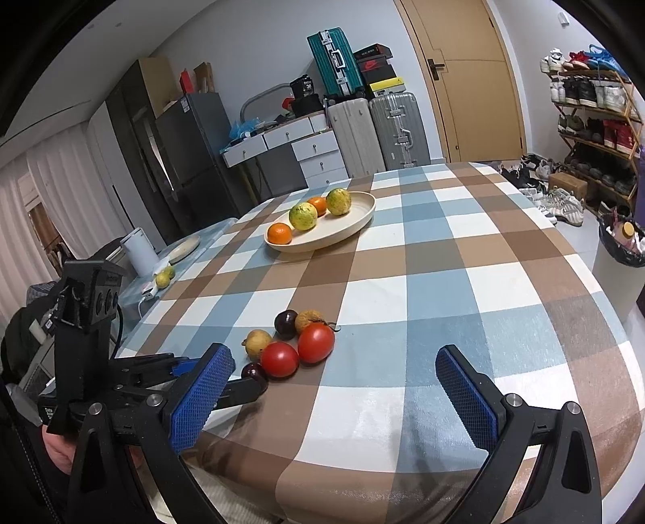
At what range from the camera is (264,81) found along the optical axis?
1.784 m

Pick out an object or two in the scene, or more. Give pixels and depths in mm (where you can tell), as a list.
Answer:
- side table (209,239)
- checked tablecloth (444,282): 232 mm

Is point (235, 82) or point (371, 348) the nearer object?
point (371, 348)

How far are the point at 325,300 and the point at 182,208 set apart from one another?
2799 mm

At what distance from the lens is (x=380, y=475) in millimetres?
113

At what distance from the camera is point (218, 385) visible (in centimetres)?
9.3

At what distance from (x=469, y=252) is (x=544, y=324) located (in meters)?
0.128

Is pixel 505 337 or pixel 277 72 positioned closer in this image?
pixel 505 337

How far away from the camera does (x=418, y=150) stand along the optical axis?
1.620 meters

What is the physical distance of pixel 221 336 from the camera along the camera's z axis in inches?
10.55

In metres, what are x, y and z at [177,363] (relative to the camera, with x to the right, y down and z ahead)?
(-0.142, 0.077, 0.181)

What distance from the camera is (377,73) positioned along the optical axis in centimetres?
141.0

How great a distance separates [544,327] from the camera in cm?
14.7

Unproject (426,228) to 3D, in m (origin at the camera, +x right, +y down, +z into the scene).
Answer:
(0.129, -0.070, 0.326)

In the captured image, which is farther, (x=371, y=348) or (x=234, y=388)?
(x=371, y=348)

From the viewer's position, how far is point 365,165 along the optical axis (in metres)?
1.791

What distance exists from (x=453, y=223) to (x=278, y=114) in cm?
235.6
